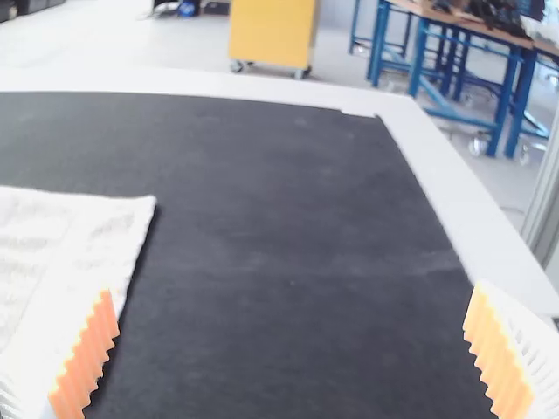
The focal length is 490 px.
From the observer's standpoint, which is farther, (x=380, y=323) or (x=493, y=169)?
(x=493, y=169)

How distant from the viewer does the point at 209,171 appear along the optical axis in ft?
1.954

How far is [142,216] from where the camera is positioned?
1.581ft

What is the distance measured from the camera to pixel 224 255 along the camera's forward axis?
0.450 meters

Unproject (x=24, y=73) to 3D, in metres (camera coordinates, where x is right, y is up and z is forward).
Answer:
(-0.663, 0.370, 0.988)

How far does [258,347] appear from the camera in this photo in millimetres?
354

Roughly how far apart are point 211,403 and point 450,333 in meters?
0.215

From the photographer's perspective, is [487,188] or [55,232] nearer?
[55,232]

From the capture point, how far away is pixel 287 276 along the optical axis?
43.5 cm

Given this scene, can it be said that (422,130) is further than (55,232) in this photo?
Yes

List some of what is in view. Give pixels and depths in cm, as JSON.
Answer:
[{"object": "towel", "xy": [79, 236], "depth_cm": 43.9}]

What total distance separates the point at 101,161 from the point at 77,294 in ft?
0.881

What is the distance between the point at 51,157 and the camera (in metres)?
0.584

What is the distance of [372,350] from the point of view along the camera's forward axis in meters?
0.364

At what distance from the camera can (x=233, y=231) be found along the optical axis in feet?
1.600

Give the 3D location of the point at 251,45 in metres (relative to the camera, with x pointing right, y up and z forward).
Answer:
(-0.287, 1.435, 3.734)

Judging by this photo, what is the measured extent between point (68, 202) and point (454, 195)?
51.4 cm

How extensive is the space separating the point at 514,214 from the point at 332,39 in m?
4.718
